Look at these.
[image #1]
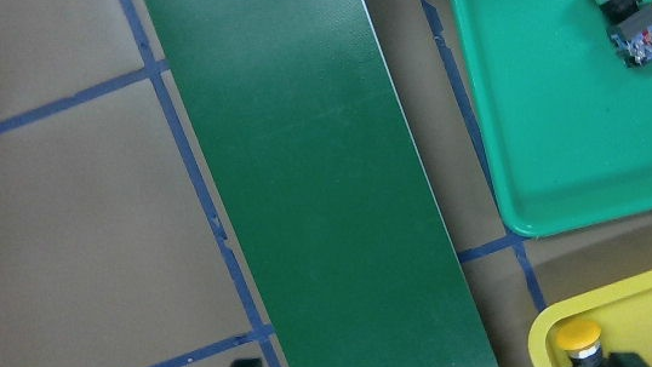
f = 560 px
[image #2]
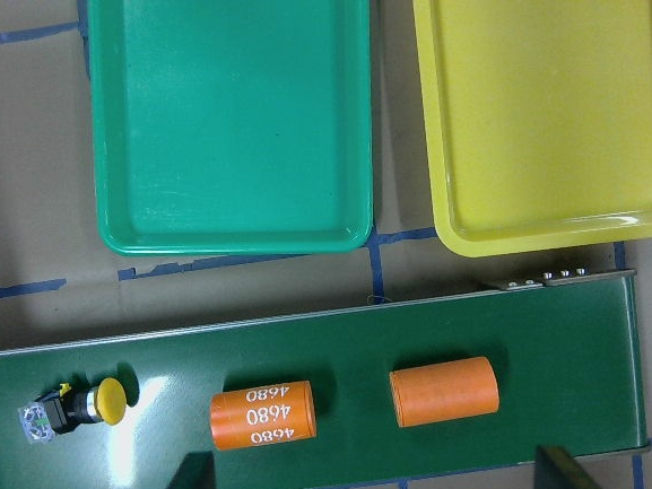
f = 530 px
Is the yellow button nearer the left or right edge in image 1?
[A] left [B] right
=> [B]
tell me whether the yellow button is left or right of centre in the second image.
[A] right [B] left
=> [B]
